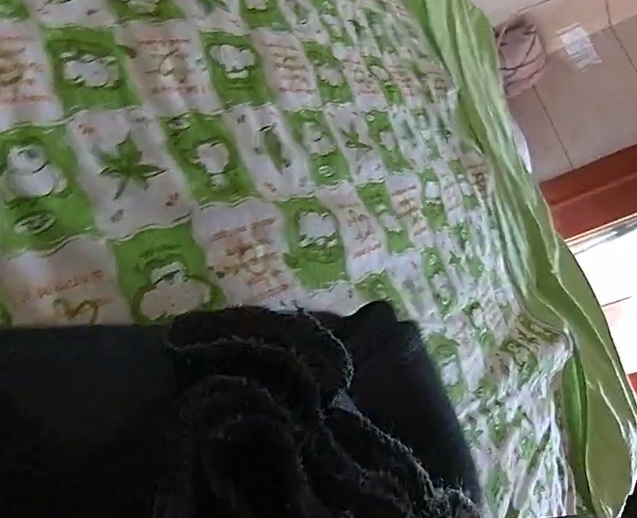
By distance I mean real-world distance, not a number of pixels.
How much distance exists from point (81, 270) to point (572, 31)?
1877 millimetres

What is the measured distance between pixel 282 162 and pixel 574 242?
1.97m

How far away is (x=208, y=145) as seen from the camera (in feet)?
0.73

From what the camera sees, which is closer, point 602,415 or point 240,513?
point 240,513

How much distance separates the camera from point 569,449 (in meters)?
0.46

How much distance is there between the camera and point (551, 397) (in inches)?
17.52

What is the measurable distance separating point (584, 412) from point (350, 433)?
47.5 centimetres

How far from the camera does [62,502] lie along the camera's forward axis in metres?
0.11

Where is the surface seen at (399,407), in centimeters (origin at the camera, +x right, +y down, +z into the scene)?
(2.8, 4.8, 17.5)

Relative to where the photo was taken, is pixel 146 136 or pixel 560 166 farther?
pixel 560 166

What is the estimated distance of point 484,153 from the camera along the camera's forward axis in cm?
52.9

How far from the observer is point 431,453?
0.582 feet

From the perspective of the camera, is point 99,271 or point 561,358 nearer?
point 99,271

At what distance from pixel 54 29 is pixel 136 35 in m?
0.04

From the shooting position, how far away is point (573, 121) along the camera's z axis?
175.9 centimetres

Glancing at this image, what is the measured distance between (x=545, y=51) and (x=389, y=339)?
179.8 centimetres

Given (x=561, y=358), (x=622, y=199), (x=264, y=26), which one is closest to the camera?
(x=264, y=26)

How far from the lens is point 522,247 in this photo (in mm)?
548

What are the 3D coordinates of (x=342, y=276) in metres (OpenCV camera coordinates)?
(0.011, 0.008, 0.258)

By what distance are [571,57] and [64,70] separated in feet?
6.31

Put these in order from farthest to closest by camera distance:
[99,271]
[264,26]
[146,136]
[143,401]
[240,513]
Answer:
[264,26] > [146,136] > [99,271] > [143,401] > [240,513]

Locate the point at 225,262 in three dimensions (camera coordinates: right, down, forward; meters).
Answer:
(-0.035, 0.001, 0.204)

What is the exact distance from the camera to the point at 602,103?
5.555 ft
